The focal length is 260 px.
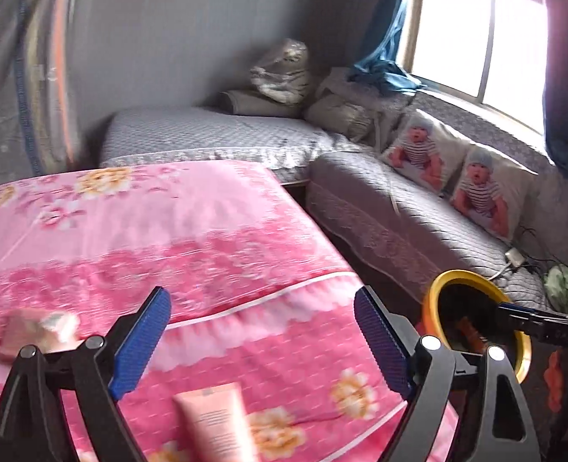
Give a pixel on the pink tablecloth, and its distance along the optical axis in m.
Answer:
(137, 239), 0.320 m

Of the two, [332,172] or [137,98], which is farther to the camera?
[137,98]

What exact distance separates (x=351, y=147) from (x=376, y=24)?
1055 millimetres

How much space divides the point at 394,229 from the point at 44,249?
97.8 centimetres

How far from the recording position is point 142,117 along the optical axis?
124.8 centimetres

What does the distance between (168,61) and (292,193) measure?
49.85 inches

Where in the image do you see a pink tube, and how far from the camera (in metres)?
(220, 435), 0.146 metres

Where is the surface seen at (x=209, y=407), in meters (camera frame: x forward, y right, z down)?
(0.171, -0.057, 0.145)

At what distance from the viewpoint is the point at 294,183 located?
1212mm

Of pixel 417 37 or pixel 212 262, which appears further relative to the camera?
pixel 417 37

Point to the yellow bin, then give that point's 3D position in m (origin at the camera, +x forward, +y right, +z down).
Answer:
(432, 303), at (0.358, 0.238, 0.117)

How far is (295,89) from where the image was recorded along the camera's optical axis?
1.738 metres

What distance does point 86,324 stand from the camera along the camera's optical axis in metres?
0.202

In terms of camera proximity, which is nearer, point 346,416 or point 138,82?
point 346,416

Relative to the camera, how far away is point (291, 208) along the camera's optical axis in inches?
17.83

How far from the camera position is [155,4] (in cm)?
105.1

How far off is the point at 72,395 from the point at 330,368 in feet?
0.794

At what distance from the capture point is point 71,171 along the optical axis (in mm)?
1001

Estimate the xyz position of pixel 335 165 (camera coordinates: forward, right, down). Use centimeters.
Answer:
(111.7, 23.1, -28.5)

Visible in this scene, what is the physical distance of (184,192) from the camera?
1.415ft
